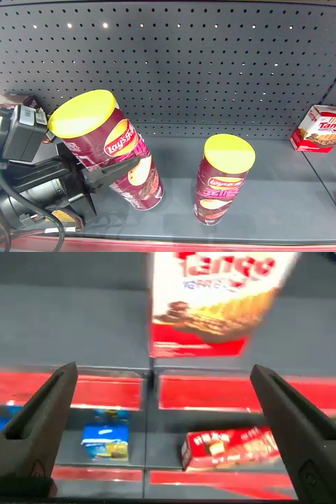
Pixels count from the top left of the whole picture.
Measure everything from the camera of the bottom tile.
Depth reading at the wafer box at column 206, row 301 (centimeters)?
It's about 19.2 cm away.

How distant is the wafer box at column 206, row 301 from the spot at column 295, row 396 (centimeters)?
Somewhere around 11.8 cm.

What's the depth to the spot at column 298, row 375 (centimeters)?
That's 25.1 cm.

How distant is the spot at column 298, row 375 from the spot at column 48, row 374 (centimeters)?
roughly 26.1 cm

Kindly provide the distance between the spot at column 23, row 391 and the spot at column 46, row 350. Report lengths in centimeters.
Best guess: 5.0 cm.

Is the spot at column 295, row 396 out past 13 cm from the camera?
no

